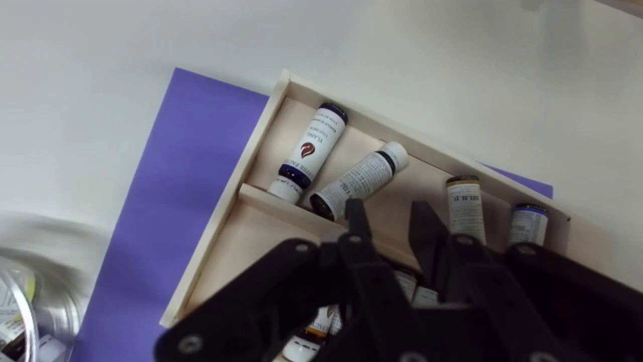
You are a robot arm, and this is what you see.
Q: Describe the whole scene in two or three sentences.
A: A light wooden box with compartments sits at an angle on a purple sheet, which lies on a white surface. Small bottles with mostly white labels lie inside the box, and black gripper parts cover much of its lower right. At the lower left edge, a clear round container holds more small items.
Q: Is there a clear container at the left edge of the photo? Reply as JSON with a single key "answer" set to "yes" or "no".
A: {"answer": "yes"}
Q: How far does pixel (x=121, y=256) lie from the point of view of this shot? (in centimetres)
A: 23.4
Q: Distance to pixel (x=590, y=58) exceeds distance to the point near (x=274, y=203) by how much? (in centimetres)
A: 14.1
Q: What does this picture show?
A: A black robotic gripper reaches over a shallow wooden box holding several small labelled bottles, set on a purple sheet on a white surface.
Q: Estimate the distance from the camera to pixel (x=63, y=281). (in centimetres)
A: 22.4
